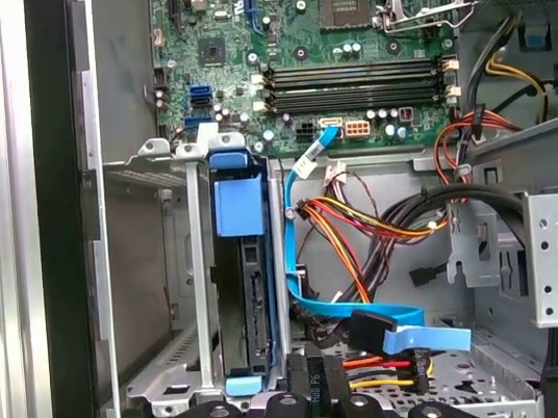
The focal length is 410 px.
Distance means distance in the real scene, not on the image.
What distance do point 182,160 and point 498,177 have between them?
216 millimetres

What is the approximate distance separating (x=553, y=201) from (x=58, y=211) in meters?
0.222

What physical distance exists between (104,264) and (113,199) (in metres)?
0.077

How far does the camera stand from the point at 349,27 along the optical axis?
0.334 meters

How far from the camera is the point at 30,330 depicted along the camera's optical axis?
361mm

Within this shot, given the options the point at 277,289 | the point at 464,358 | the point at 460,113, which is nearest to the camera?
the point at 277,289

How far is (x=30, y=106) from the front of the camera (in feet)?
0.597

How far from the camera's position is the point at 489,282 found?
28.5cm

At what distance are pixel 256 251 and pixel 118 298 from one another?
100 mm

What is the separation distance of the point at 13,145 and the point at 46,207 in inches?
9.07

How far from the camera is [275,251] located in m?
0.205

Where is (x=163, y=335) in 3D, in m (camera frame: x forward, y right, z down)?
(0.315, -0.088, 0.097)

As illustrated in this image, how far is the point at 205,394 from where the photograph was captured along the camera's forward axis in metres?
0.195

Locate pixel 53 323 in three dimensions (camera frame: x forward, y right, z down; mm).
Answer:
(180, -98, 50)

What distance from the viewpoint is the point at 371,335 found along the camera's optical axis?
146mm

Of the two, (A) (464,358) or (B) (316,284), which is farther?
(B) (316,284)

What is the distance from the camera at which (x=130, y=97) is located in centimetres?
29.7

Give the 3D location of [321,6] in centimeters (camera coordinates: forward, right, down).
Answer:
(33.6, 3.5, -16.6)

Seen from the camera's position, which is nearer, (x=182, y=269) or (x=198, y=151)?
(x=198, y=151)

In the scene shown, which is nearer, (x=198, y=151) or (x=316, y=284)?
(x=198, y=151)

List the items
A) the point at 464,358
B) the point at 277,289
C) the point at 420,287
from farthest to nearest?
the point at 420,287 > the point at 464,358 > the point at 277,289

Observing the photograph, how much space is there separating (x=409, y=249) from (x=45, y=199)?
0.890ft

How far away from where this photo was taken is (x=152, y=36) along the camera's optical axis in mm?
341
